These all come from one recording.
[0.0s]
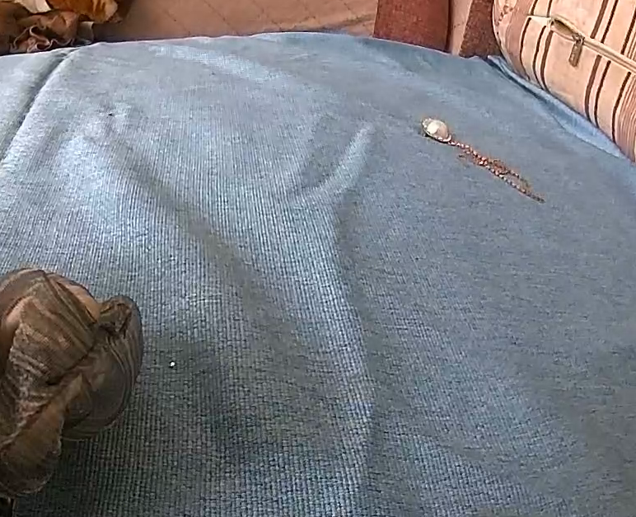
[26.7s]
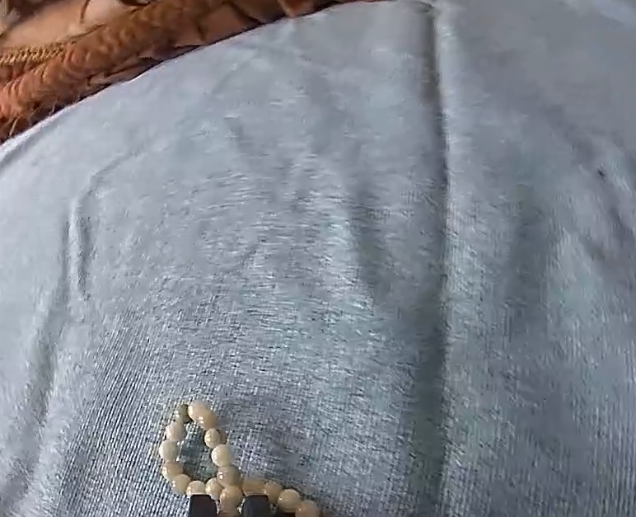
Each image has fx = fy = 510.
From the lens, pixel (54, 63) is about 0.35 m away.
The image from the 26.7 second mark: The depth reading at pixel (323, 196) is 0.18 m.
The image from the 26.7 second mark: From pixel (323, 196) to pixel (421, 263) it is 0.05 m.
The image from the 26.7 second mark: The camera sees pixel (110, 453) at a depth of 0.14 m.
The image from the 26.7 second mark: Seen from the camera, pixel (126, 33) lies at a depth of 0.33 m.
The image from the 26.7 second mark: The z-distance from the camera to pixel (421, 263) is 0.14 m.
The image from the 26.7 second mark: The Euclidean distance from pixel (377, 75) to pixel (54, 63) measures 0.28 m.
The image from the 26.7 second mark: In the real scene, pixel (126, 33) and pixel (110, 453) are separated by 0.31 m, point to point.
